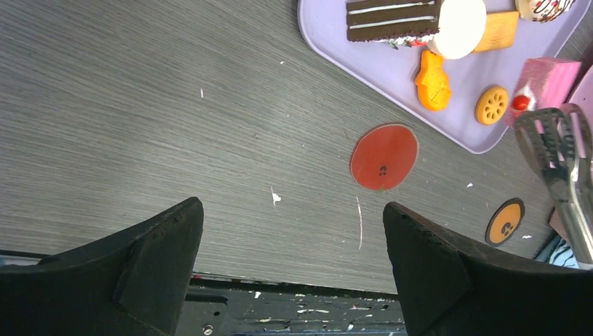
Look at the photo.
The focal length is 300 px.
<question>Which side of the frame, right or left, holds the orange coaster near (x=386, y=150)?</question>
<answer>Right</answer>
<question>If someone viewed this photo upside down, would the chocolate cake slice near (x=394, y=21) look lower than the orange fish-shaped cookie near (x=431, y=78) to them?</question>
<answer>Yes</answer>
<question>If the image is split into two equal columns numbered 0 and 1 from the right, which holds the orange fish-shaped cookie near (x=431, y=78), column 1 or column 0?</question>
<answer>Column 0</answer>
